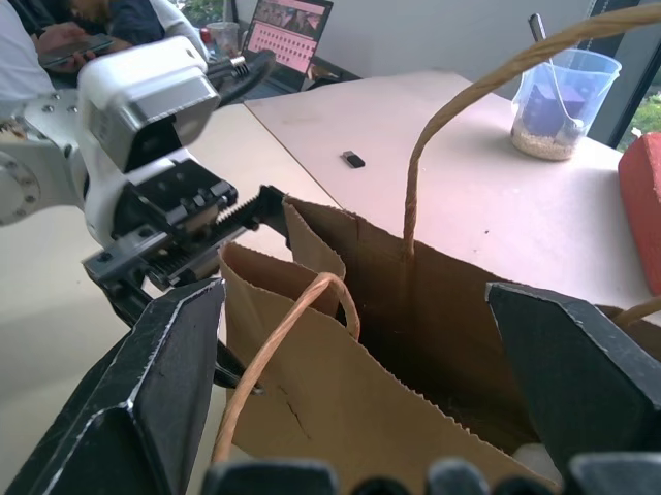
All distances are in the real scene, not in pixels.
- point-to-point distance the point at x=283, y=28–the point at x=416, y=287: 37.8 inches.
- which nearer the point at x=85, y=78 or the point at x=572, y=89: The point at x=85, y=78.
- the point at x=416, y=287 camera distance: 7.5 inches.
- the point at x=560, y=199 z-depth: 17.7 inches.
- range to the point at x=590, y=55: 20.0 inches.
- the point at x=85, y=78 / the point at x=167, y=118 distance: 1.2 inches.
